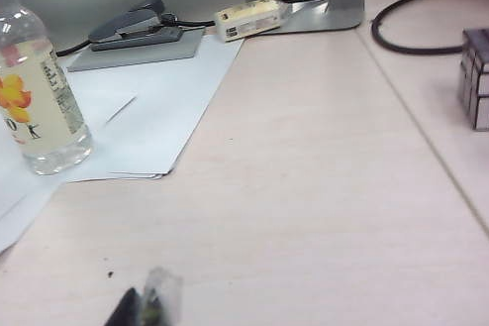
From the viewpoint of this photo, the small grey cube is 31.2 cm away.
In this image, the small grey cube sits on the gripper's right.
